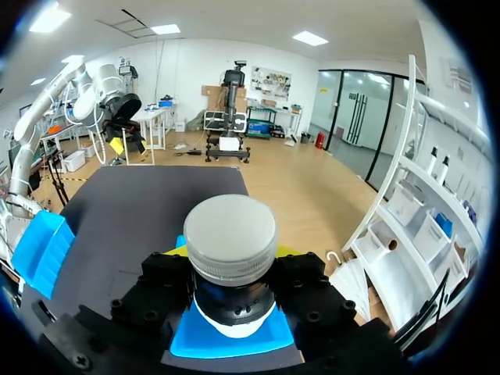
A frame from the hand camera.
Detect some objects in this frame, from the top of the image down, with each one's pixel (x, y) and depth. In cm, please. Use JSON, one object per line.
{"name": "cardboard box", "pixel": [206, 90], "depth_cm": 333.8}
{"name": "white table", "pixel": [293, 128], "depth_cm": 427.2}
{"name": "white table", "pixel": [151, 129], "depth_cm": 181.5}
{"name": "red fire extinguisher", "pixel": [319, 141], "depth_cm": 378.1}
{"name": "white plastic bin", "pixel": [373, 249], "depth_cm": 88.9}
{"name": "white umbrella", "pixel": [348, 278], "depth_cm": 91.0}

